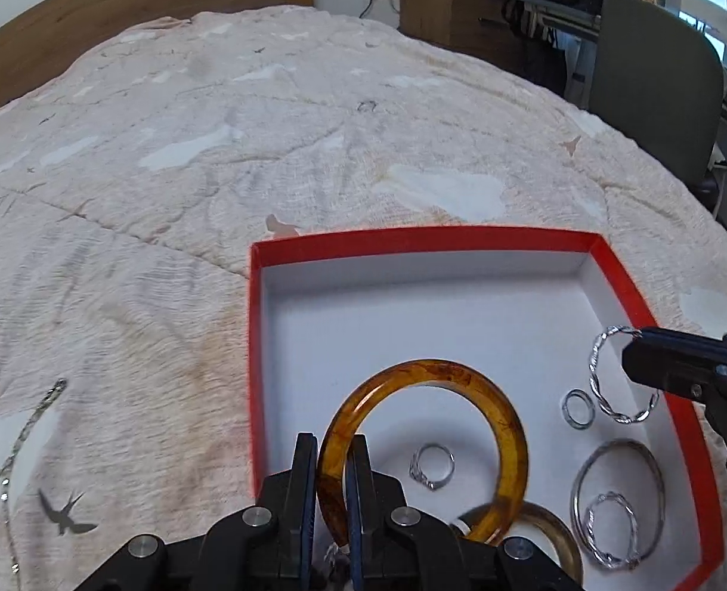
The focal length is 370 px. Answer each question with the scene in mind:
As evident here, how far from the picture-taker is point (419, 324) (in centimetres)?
18.4

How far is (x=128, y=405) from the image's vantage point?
0.472 ft

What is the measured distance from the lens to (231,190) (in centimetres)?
27.1

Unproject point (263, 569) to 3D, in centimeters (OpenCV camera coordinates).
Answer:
(-2.0, 5.5, 5.8)

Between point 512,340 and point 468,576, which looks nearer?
point 468,576

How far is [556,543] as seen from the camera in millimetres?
115

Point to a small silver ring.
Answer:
(433, 467)

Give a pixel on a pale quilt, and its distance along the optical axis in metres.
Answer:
[142,213], 0.259 metres

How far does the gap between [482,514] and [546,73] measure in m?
1.740

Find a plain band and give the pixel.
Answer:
(577, 408)

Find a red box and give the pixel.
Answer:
[257,362]

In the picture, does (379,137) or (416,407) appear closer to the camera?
(416,407)

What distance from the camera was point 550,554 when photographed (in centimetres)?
11.3

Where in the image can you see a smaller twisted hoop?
(611, 531)

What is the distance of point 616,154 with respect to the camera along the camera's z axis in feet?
1.200

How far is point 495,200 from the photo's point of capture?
0.873 feet

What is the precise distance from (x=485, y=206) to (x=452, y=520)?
21.4cm

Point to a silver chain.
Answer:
(0, 510)

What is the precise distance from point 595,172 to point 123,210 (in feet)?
1.531

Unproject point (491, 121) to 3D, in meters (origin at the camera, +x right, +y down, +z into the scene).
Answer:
(0.153, -0.210, 0.386)

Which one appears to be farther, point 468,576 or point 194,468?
point 194,468

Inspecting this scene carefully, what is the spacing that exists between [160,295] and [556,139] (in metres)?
0.435

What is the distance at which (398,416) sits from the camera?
0.499 ft
